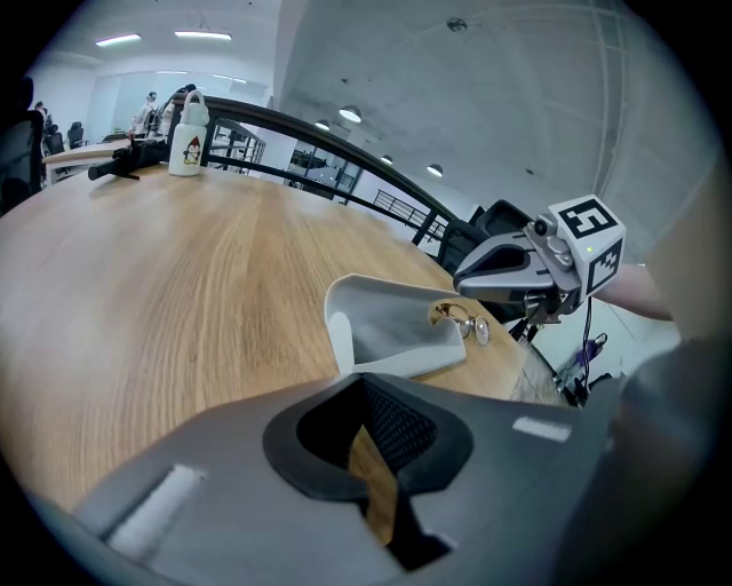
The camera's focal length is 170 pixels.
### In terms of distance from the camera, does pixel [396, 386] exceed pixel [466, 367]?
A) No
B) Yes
A

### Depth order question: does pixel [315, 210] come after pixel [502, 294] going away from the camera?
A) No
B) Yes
B

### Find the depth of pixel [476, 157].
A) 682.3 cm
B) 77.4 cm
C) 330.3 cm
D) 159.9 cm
C

